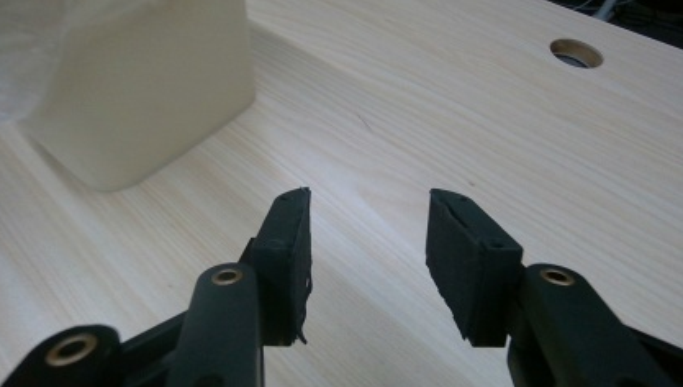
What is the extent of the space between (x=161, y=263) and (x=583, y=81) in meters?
0.367

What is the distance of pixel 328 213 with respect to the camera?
0.224 meters

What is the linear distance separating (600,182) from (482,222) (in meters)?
0.227

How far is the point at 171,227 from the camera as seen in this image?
0.698 feet

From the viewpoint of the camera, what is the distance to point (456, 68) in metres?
0.318

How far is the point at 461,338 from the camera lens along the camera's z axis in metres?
0.183

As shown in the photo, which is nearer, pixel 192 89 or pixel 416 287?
pixel 416 287

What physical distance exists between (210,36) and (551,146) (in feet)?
0.818

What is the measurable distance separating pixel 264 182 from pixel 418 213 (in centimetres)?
10.2

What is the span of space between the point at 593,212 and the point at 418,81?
0.536 feet

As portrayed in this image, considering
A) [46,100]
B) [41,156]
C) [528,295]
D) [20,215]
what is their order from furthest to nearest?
[41,156], [20,215], [46,100], [528,295]

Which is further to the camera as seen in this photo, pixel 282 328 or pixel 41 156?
pixel 41 156

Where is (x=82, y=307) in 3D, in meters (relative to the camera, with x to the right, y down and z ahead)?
(-0.135, 0.059, 0.183)

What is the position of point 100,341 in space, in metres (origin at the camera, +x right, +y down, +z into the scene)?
(-0.037, 0.023, 0.055)

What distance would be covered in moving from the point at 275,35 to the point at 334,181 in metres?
0.179

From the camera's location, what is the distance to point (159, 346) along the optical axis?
61 mm

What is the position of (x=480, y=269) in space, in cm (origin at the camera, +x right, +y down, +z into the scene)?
(2.8, 1.5, 7.2)

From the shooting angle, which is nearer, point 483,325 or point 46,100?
point 483,325

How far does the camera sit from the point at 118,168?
212 millimetres

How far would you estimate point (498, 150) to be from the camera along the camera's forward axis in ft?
0.862

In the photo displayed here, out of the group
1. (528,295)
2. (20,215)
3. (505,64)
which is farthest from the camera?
(505,64)

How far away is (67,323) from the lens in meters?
0.178

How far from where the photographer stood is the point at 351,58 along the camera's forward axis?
1.047 ft
